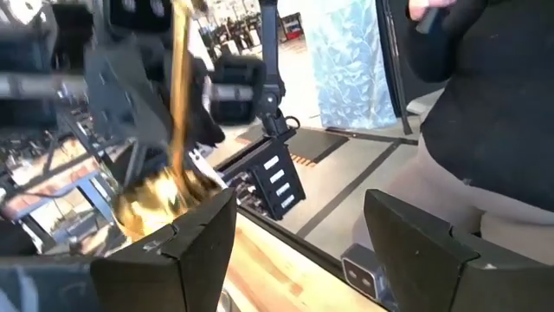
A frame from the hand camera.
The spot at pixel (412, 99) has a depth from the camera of two hundred twenty-one centimetres.
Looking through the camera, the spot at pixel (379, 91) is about two hundred twenty-nine centimetres away.
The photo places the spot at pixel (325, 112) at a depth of two hundred seventy-five centimetres.
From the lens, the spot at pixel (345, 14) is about two hundred five centimetres away.
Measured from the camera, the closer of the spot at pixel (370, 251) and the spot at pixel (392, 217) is the spot at pixel (392, 217).
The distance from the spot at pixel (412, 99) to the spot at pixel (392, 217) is two hundred forty-one centimetres.
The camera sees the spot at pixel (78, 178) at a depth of one hundred forty centimetres.
